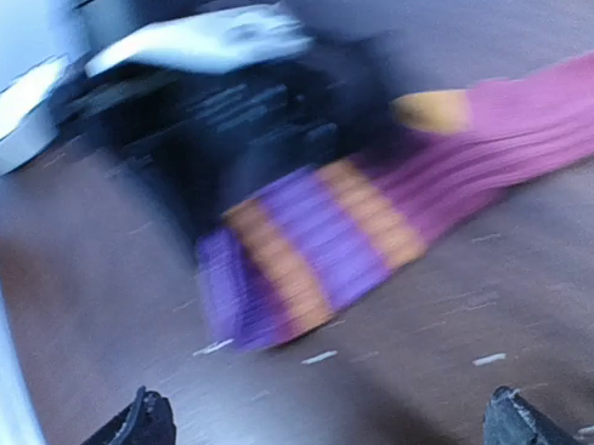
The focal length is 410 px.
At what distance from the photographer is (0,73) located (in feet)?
1.495

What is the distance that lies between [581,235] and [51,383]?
301 millimetres

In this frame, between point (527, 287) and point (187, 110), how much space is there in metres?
0.160

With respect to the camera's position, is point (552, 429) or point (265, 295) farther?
point (265, 295)

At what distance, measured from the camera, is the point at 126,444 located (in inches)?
2.96

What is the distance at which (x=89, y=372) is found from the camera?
20.5cm

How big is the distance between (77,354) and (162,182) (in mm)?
133

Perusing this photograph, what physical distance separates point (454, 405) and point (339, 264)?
8.3 cm

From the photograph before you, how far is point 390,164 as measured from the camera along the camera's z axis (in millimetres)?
214

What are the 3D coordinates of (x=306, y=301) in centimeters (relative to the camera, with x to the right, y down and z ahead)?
(0.4, 3.6, 18.8)

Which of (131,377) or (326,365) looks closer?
(326,365)

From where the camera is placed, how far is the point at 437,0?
0.983 ft

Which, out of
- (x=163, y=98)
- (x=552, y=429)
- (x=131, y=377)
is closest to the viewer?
(x=552, y=429)

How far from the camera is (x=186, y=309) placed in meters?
0.209

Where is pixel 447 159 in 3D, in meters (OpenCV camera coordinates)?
(0.078, -0.032, 0.202)

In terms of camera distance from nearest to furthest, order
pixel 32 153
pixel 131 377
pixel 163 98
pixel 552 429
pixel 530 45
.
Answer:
1. pixel 552 429
2. pixel 163 98
3. pixel 131 377
4. pixel 530 45
5. pixel 32 153

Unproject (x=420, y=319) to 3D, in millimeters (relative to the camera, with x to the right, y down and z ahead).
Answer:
(53, 42, 169)

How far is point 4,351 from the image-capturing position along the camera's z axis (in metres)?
0.234

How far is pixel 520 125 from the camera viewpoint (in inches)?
7.76

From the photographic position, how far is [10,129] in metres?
0.321

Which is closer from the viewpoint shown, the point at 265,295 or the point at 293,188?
the point at 265,295

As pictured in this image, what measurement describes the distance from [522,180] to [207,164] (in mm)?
153

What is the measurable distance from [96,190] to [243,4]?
255 mm
